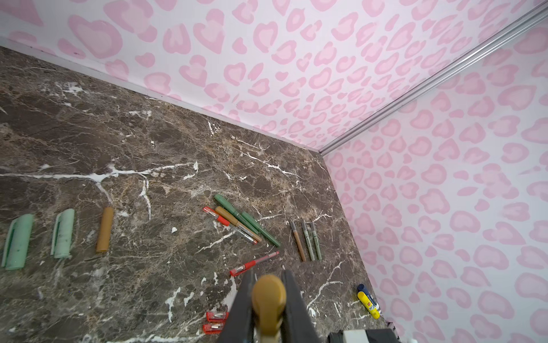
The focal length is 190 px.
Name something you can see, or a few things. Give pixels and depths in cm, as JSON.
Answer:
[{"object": "tan cap", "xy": [268, 297], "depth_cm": 7.2}]

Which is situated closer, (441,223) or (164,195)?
(164,195)

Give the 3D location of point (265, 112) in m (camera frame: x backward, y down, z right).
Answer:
(-0.650, -0.184, -0.010)

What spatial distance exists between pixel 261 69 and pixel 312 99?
9.19 inches

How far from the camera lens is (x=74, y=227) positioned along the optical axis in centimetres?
26.6

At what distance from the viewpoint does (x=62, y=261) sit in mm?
246

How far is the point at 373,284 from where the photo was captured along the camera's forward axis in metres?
0.82

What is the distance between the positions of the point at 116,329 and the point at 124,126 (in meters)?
0.31

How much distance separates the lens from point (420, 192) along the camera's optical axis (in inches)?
28.77

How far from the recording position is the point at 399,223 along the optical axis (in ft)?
2.53

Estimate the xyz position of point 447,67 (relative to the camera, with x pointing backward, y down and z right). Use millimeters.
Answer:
(-690, -349, 646)

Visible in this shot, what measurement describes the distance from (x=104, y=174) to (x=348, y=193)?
2.941ft

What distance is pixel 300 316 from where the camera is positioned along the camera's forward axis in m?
0.07

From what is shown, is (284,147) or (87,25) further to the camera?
(284,147)

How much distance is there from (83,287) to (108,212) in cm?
9.1

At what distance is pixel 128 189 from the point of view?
330 mm

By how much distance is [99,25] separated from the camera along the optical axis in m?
0.34

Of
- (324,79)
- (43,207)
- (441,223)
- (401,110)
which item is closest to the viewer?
(43,207)
